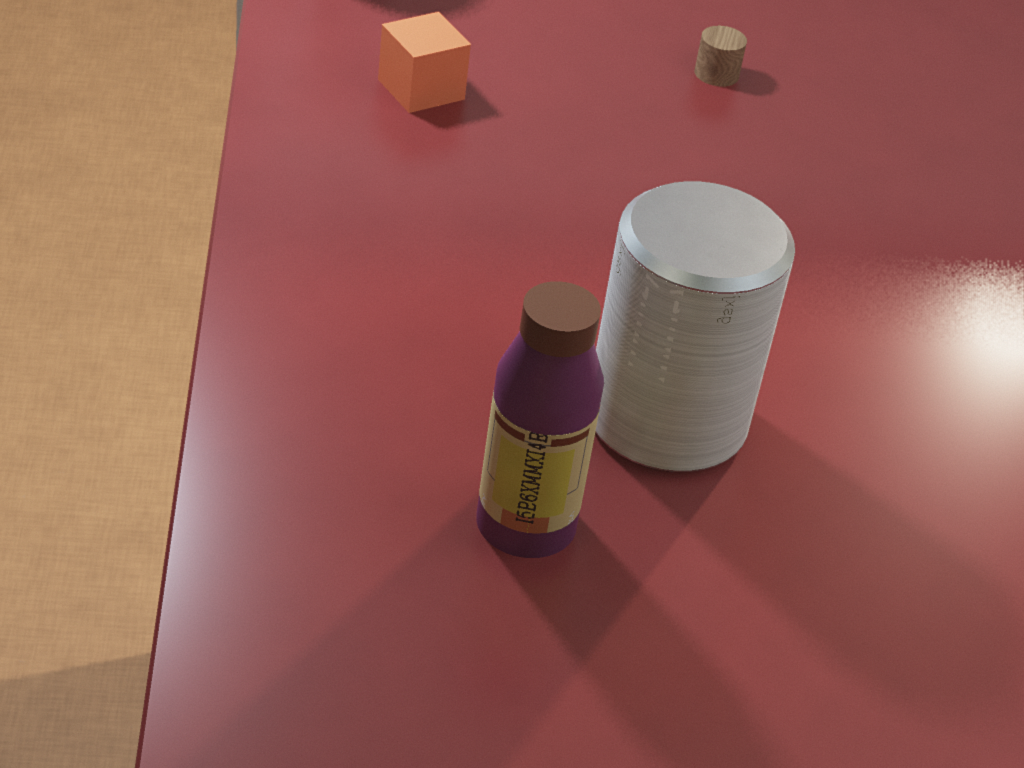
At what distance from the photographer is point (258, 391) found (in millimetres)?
855

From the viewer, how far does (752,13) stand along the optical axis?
1.152 metres

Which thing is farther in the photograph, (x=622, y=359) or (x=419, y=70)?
(x=419, y=70)

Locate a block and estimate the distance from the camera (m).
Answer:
(423, 62), 1.015 m

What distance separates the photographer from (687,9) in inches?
45.17

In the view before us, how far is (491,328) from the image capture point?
906 mm

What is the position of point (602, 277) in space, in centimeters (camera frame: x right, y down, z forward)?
(4.5, -5.2, 94.4)

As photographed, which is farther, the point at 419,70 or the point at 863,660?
the point at 419,70

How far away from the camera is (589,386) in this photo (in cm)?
74.6

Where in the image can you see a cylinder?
(720, 56)

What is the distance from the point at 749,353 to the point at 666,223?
2.56 inches

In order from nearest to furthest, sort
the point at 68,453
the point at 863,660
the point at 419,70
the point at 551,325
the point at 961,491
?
the point at 551,325, the point at 863,660, the point at 961,491, the point at 419,70, the point at 68,453

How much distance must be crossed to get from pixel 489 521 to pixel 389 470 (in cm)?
5.8

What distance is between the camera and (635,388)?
818 millimetres

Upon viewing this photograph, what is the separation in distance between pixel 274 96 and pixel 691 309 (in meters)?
0.344

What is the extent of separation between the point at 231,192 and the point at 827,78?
363mm

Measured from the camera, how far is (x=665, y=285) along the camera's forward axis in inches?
30.61

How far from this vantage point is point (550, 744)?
2.384 ft

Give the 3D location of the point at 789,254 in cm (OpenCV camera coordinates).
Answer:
(11.5, -5.4, 79.4)
